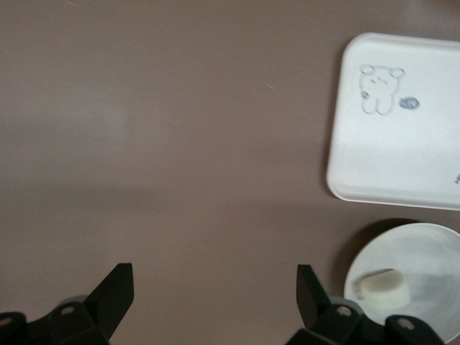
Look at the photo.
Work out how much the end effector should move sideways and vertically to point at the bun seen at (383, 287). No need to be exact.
23 centimeters right, 12 centimeters down
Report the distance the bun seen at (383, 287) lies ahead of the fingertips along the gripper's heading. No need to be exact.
24 centimeters
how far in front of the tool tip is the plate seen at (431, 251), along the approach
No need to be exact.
23 centimeters
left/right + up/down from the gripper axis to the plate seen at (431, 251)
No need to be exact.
30 centimeters right, 7 centimeters down
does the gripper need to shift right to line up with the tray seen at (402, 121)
Yes
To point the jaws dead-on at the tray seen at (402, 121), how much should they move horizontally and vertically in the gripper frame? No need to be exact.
24 centimeters right, 12 centimeters up
